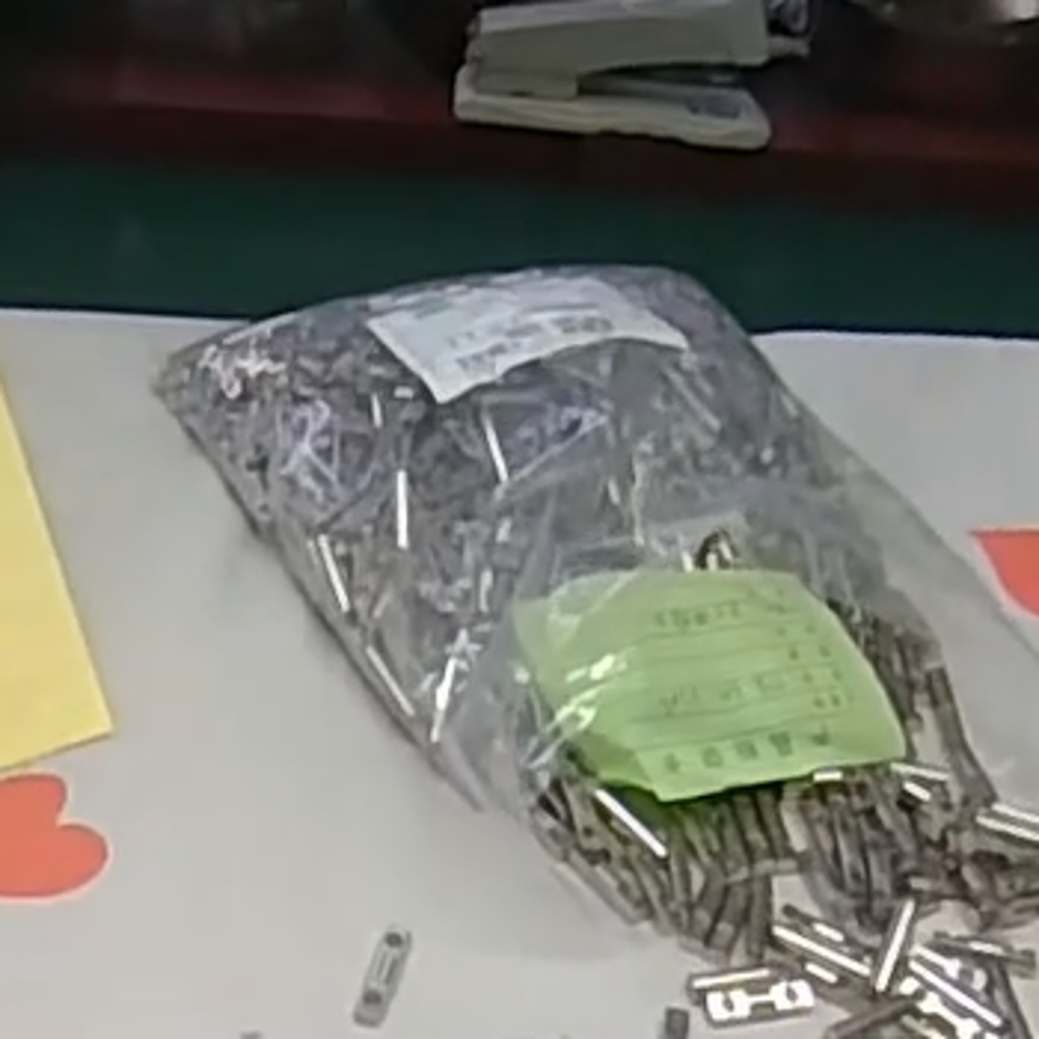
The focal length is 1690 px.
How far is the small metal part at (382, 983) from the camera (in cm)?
37.0
